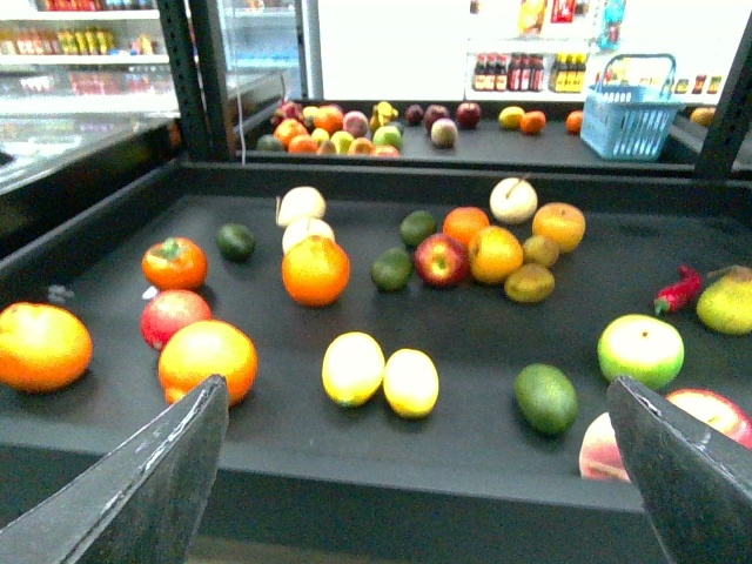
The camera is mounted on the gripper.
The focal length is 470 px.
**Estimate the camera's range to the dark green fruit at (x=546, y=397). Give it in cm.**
46

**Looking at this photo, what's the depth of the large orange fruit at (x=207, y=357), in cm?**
46

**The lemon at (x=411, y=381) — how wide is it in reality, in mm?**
59

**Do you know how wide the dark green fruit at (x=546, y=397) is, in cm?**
6

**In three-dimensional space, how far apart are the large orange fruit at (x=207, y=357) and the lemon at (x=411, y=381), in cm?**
20

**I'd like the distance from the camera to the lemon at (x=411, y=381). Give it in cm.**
48

